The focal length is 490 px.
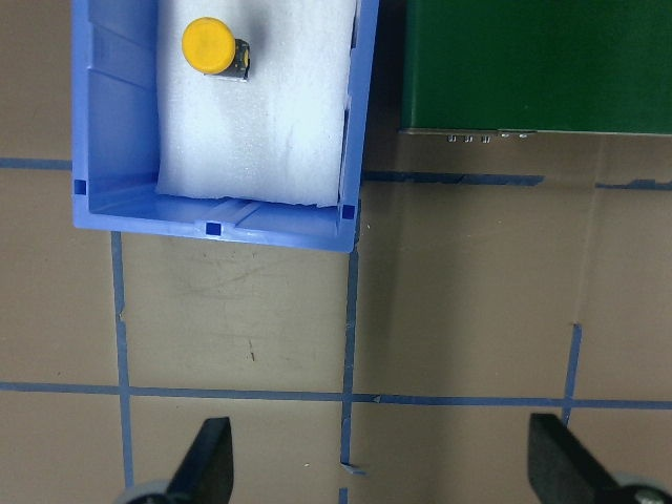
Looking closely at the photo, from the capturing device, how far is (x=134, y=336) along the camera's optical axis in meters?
0.503

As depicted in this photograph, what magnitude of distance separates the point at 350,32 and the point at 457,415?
39.8cm

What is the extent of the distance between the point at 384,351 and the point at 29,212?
1.246ft

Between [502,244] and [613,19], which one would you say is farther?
[502,244]

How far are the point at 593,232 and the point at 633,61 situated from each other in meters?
0.165

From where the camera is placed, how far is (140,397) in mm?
518

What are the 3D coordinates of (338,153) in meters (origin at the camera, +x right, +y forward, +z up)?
(-0.002, 0.436, 0.087)

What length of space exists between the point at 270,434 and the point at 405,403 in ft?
0.494

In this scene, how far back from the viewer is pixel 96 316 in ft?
1.632

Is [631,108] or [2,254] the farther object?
[2,254]

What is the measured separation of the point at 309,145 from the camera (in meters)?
0.434

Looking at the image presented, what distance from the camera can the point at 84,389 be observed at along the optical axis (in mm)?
515

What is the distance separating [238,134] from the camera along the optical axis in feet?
1.411

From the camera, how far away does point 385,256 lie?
0.486 m

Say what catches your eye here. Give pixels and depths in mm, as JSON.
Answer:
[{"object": "yellow button", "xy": [210, 46], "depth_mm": 356}]

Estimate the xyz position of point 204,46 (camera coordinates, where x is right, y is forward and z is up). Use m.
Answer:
(-0.100, 0.356, 0.150)

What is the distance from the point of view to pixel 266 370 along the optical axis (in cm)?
51.1
